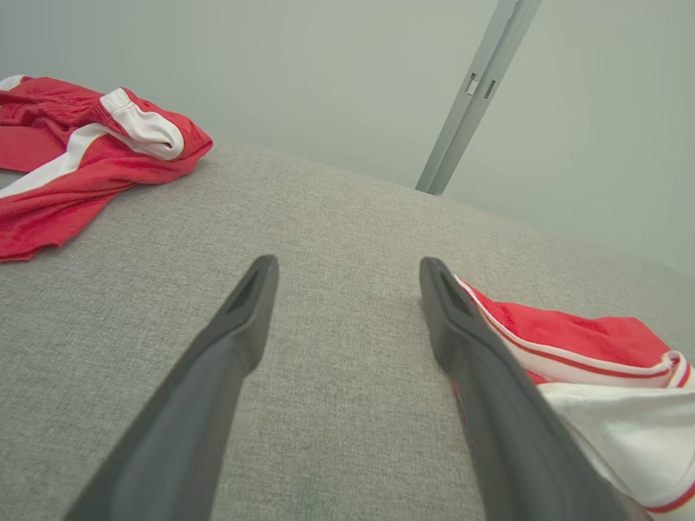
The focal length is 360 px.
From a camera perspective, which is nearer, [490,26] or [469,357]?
[469,357]

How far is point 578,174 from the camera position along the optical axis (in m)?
0.792

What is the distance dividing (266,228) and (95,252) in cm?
11.9

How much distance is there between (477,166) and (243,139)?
51.0 centimetres

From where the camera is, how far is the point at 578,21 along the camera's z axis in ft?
2.021

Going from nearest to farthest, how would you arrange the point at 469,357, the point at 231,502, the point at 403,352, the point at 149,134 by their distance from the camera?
the point at 469,357 → the point at 231,502 → the point at 403,352 → the point at 149,134

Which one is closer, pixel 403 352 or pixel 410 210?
pixel 403 352

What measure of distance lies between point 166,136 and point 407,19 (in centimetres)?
53.5

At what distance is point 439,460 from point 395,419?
0.030m

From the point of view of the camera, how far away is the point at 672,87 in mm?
680

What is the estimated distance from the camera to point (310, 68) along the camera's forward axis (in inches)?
25.52

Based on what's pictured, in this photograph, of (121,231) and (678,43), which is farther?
(678,43)

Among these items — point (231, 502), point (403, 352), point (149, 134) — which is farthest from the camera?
point (149, 134)

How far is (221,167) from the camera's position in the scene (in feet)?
1.152

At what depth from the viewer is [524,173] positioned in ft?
2.598

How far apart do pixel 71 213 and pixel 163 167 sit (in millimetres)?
83

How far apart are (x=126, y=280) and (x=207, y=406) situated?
0.183 metres

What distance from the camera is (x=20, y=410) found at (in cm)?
14.9

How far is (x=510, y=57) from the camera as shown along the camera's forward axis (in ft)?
2.138

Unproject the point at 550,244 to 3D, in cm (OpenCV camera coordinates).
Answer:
(26.0, -2.0, 45.4)

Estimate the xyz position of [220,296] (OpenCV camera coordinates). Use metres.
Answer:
(-0.081, 0.023, 0.223)

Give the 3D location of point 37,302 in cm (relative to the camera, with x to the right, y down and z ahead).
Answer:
(-17.0, 2.3, 18.4)

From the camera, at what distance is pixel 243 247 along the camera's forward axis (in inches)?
10.37
